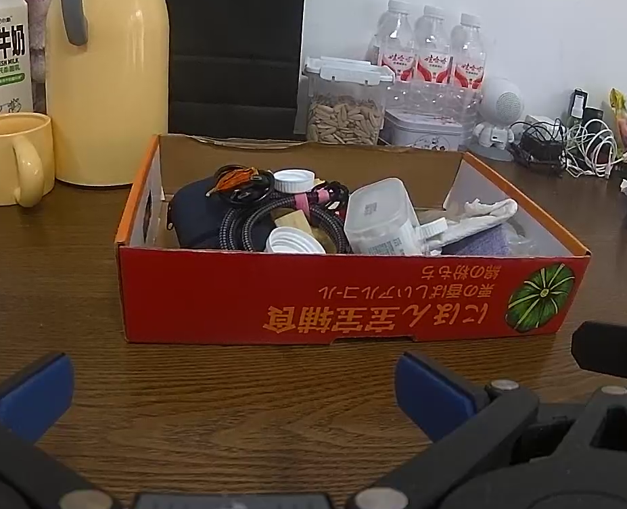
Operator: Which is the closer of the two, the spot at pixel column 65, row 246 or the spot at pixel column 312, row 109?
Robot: The spot at pixel column 65, row 246.
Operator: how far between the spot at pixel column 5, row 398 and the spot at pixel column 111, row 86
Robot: Approximately 44.0 cm.
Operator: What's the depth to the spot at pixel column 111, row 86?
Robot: Approximately 45.9 cm.
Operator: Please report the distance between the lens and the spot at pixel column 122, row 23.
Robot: Approximately 43.6 cm.
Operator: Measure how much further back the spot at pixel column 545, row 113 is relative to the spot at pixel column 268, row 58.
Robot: Approximately 24.4 cm.
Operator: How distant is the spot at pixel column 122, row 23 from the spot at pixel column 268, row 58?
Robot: Approximately 22.0 cm.
